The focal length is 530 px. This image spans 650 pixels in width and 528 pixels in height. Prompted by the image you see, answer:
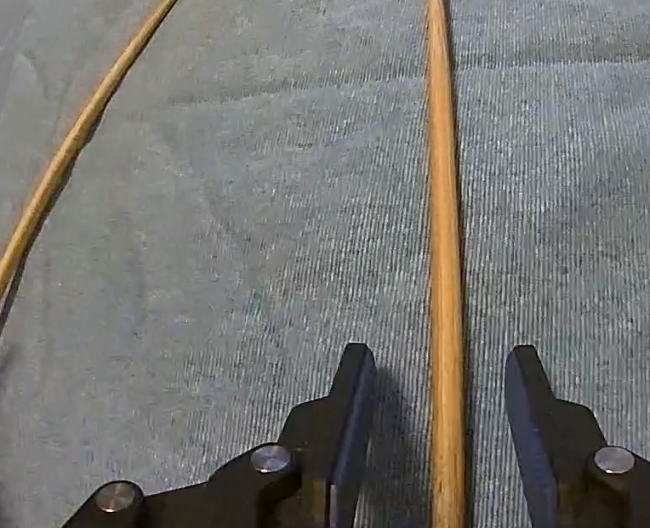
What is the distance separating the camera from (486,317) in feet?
0.427

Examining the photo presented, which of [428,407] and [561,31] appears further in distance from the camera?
[561,31]

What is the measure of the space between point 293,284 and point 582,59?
12.4 cm

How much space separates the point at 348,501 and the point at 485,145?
115mm

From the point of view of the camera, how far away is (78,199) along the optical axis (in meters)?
0.211

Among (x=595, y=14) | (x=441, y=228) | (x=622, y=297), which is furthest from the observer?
(x=595, y=14)

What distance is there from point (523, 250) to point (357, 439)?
72mm

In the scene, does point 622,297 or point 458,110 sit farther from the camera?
point 458,110

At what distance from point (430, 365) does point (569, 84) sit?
103mm

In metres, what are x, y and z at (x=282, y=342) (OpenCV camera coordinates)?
(-0.013, 0.022, 0.148)

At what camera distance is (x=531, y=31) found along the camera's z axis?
16.8cm

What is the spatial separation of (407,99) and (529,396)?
0.371 feet

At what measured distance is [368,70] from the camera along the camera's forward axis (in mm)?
184

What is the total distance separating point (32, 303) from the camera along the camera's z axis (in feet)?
0.634

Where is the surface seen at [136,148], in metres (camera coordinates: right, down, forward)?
(-0.082, -0.047, 0.211)

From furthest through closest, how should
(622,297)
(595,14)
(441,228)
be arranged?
(595,14)
(441,228)
(622,297)

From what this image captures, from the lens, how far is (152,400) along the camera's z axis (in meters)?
0.154

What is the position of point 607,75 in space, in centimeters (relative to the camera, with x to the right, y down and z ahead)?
(9.3, -6.4, 14.8)

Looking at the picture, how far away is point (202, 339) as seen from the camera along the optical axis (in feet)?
0.517

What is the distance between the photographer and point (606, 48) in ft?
0.503

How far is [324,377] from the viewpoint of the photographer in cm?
13.9

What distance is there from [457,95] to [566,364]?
3.81 inches

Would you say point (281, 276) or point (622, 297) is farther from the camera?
point (281, 276)
